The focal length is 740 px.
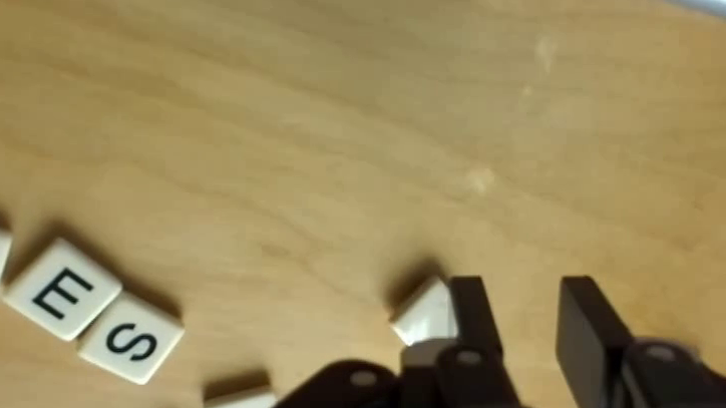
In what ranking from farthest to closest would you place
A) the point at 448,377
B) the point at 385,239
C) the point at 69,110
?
the point at 385,239
the point at 69,110
the point at 448,377

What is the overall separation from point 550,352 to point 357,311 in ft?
0.215

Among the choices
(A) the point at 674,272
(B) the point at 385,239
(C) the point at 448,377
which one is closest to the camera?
(C) the point at 448,377

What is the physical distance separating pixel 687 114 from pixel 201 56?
5.33 inches

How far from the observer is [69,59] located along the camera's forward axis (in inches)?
6.23

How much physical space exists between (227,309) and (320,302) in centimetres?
2.4

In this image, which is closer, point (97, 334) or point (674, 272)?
point (97, 334)

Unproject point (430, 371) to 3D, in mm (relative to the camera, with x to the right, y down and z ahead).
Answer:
(12, 30, 130)

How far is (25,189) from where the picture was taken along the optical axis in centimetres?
16.4

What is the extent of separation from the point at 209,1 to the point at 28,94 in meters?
0.042

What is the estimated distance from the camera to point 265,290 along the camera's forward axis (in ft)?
0.615

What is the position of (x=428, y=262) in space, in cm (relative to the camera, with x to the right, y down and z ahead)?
(1.8, 1.6, 19.9)

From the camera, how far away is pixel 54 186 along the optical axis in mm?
165

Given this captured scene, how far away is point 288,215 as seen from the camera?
0.601 feet

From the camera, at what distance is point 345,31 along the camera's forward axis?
173 millimetres

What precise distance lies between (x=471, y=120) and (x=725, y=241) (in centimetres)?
10.0

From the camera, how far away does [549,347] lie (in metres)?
0.221

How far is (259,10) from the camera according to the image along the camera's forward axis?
0.166 metres

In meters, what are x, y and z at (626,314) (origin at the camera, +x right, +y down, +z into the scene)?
(0.082, 0.035, 0.226)

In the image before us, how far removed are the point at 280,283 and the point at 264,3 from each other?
0.068m

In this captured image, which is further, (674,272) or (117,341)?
(674,272)

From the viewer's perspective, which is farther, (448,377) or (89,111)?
(89,111)

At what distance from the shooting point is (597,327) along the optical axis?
13.9cm
